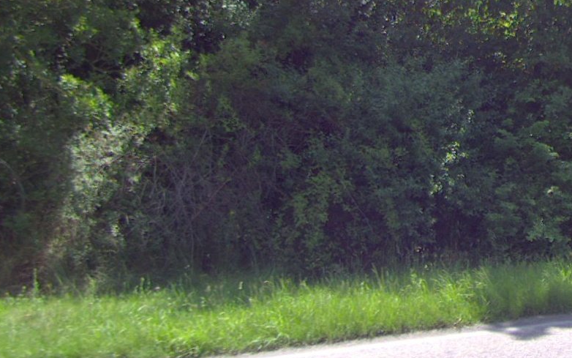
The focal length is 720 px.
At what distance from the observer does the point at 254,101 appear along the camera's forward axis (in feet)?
37.3

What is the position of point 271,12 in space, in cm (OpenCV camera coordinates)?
(-23, -285, 1301)

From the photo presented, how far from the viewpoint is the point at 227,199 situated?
35.0ft

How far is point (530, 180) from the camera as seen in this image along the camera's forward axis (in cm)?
1157

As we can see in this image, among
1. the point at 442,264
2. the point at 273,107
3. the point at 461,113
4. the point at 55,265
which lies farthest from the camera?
the point at 461,113

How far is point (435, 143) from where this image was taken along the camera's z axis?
11.7m

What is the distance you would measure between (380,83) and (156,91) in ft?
10.2

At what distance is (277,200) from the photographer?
1209 cm

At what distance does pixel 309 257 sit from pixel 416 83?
305 cm

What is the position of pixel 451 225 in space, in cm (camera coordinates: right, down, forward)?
(269, 72, 1147)

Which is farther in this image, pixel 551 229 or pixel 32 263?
pixel 551 229

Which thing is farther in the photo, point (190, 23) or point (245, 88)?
point (190, 23)

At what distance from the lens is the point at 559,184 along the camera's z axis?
1167 centimetres

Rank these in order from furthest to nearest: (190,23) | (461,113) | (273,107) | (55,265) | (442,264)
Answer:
(190,23) > (461,113) > (273,107) > (442,264) > (55,265)

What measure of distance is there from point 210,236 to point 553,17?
24.0ft

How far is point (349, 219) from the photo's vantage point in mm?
10873

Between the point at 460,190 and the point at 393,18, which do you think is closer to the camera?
the point at 460,190

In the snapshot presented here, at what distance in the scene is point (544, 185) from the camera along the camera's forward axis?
1120cm

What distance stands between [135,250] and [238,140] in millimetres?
2312

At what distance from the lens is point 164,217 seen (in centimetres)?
1047

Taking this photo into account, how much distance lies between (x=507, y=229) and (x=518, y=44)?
4.09 m

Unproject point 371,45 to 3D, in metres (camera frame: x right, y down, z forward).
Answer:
(1.69, -2.49, 13.88)

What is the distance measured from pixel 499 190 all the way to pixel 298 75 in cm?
368
